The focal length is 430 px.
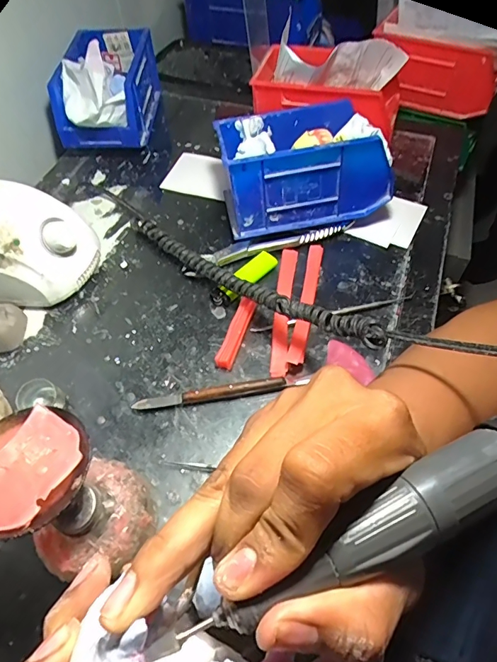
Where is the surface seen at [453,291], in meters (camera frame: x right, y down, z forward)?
(0.256, -0.049, 0.543)

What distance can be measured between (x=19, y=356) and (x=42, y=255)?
97mm

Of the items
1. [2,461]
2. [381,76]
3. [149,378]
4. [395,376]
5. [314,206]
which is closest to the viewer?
[2,461]

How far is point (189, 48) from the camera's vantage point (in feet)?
2.409

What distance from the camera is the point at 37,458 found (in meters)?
0.244

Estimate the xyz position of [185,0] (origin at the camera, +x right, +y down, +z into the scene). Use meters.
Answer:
(-0.107, -0.557, 0.731)

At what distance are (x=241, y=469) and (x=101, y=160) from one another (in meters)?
0.531

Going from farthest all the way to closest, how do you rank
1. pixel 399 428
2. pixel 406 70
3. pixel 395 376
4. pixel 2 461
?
pixel 406 70
pixel 395 376
pixel 2 461
pixel 399 428

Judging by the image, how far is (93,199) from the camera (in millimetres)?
523

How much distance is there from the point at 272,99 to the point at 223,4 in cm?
32.2

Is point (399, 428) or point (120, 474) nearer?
point (399, 428)

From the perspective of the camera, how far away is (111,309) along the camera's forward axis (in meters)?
0.432

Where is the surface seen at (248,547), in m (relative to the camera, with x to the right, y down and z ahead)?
(0.000, 0.070, 0.140)

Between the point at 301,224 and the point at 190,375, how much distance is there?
0.655ft

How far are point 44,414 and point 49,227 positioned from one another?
8.74 inches

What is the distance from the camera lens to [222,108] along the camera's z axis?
0.627 metres

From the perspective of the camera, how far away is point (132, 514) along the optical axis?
11.07 inches

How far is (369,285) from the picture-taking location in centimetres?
43.8

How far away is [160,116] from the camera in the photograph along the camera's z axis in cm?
61.8

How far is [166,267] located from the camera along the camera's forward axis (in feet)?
1.514

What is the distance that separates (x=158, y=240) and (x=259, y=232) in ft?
0.354

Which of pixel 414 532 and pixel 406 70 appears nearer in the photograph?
pixel 414 532
